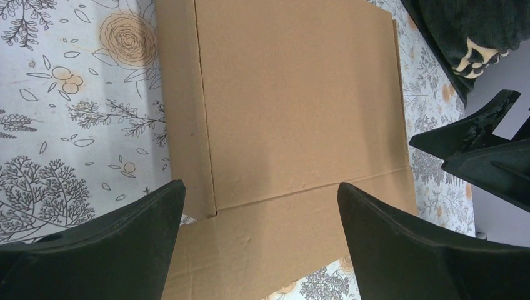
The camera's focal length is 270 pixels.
Q1. Tell the distance of the fingers tips to the plain brown corrugated-cardboard paper box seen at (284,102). Answer in centimetres.
A1. 7.7

